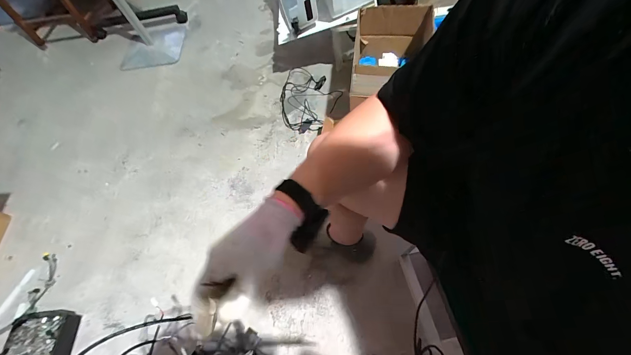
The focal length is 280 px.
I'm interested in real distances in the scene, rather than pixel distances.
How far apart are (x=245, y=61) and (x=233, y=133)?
0.352 metres

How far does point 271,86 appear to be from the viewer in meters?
1.236

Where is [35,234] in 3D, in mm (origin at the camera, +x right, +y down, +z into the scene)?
(-1076, 220, 1064)

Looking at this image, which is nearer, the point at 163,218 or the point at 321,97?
the point at 163,218

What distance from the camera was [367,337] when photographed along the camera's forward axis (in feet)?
2.670

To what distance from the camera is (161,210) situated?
1036mm

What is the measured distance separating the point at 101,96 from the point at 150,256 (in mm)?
841

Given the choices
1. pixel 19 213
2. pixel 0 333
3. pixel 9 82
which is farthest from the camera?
pixel 9 82

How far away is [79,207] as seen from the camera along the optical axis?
1.100 m

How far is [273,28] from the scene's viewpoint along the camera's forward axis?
1.219 m

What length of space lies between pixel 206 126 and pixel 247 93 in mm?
229

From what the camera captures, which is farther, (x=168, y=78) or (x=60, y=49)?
(x=60, y=49)

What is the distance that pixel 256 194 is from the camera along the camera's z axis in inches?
41.65

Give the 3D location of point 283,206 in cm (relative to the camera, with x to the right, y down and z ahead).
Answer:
(-3.9, 3.5, 34.0)

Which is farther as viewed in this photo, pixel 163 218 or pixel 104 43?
pixel 104 43

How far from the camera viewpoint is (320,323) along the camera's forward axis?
2.770 ft

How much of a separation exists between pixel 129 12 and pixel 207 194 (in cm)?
91.2

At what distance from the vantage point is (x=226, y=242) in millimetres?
305

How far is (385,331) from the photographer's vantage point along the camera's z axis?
2.676 feet

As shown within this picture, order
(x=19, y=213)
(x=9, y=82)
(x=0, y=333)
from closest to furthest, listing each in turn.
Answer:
(x=0, y=333) < (x=19, y=213) < (x=9, y=82)

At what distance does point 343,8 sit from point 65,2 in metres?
1.373

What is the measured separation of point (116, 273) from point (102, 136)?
0.618m

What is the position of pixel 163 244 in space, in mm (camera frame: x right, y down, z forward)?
(-541, 240, 984)
